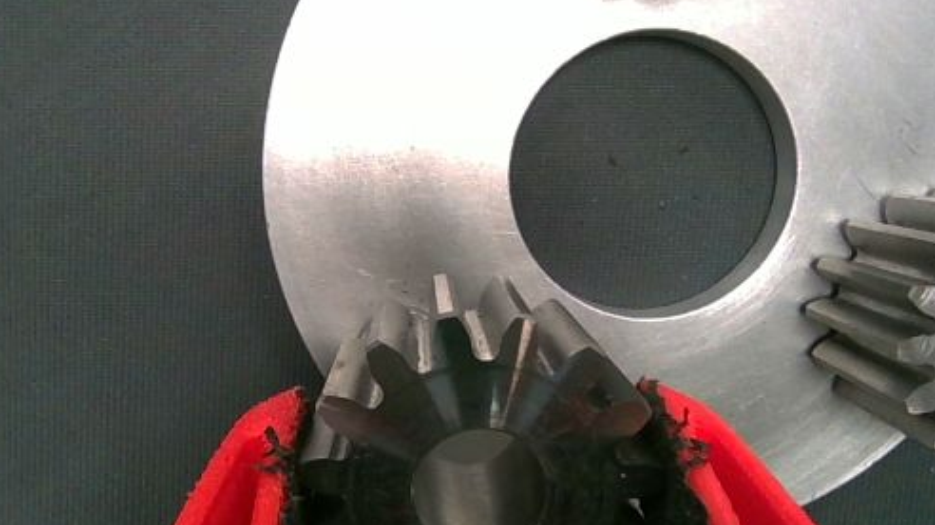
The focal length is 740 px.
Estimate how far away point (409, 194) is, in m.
0.13
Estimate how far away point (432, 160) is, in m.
0.13
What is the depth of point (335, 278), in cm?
13.3
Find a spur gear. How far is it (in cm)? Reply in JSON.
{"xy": [918, 307], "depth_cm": 10.7}
